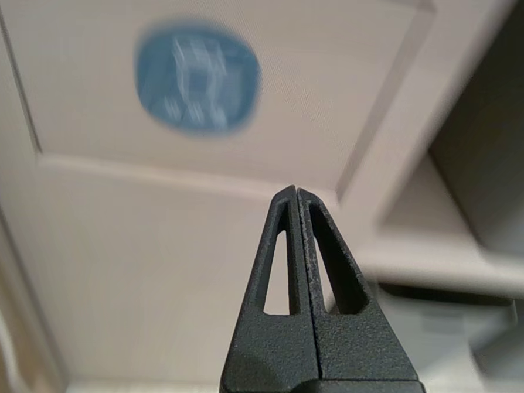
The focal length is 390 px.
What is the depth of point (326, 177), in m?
0.394
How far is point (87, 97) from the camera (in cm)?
31.9
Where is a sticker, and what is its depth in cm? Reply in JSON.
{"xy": [196, 63], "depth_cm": 29.9}
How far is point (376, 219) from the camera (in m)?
0.423
